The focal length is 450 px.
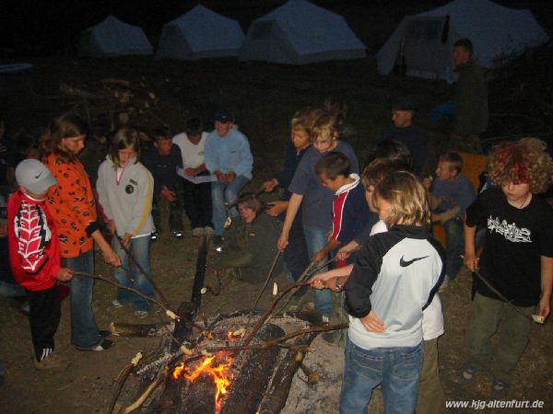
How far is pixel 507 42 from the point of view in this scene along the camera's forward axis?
54.6ft

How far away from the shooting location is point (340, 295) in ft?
14.3

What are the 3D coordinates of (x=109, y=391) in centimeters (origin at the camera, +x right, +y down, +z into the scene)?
(-157, 173, 422)

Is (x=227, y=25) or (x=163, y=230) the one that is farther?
(x=227, y=25)

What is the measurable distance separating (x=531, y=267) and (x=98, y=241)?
144 inches

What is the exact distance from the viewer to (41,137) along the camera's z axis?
4047mm

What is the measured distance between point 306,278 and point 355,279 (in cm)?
235

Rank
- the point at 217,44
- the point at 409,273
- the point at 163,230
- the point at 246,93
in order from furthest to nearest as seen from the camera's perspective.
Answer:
the point at 217,44, the point at 246,93, the point at 163,230, the point at 409,273

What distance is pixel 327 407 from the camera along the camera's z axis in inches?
146

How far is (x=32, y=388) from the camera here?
431cm

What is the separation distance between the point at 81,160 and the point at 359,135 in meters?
7.35

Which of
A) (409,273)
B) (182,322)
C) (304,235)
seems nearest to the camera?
(409,273)

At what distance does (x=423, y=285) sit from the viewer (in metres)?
2.67

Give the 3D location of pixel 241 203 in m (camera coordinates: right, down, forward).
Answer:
(-0.41, -0.04, 5.34)

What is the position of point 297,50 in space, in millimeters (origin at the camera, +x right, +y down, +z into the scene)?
(965, -7310, 20969)

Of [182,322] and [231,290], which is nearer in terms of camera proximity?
[182,322]

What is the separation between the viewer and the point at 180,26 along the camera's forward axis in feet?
77.6

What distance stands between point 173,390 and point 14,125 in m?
10.7

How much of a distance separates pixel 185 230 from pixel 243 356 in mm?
4223

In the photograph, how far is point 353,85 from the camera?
18375 millimetres

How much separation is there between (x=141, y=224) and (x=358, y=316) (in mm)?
2858

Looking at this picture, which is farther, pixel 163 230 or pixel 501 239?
pixel 163 230

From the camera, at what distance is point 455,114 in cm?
756
